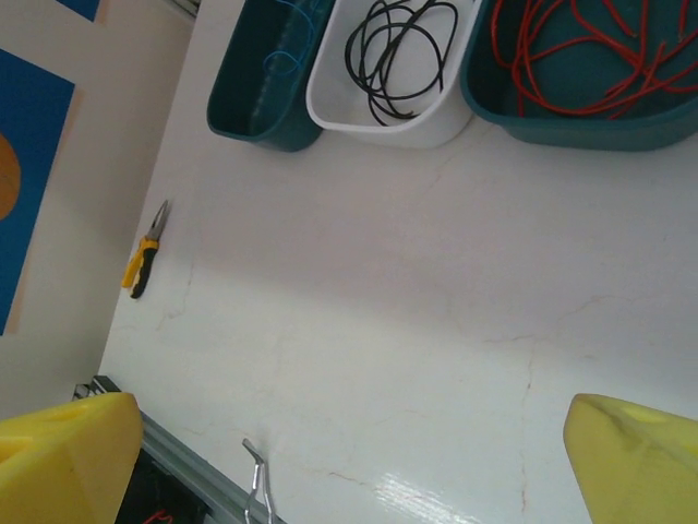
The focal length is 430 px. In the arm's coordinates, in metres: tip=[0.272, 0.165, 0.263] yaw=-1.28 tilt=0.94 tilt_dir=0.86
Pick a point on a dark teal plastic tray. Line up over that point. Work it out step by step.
Dark teal plastic tray: pixel (575, 75)
Where the gripper would land: (573, 395)
Error right in the image ≈ 0.033 m
Error up in the image ≈ 0.233 m
Image right, in the arm's axes = (cos(yaw), sin(yaw)) = (cos(-1.28), sin(-1.28)) = (0.287, -0.958)
Image up, in the arm's axes = (-sin(yaw), cos(yaw)) = (0.958, 0.287)
Move = error right * image right + error up * image up = 0.033 * (0.287, -0.958) + 0.233 * (0.958, 0.287) = (0.233, 0.035) m
Target = tip + move = (0.272, 0.165) + (0.233, 0.035) = (0.505, 0.200) m
Length of the move = sqrt(0.233^2 + 0.035^2) = 0.236 m
Lined up to begin with (within 0.02 m)? 0.236 >= 0.02, so no
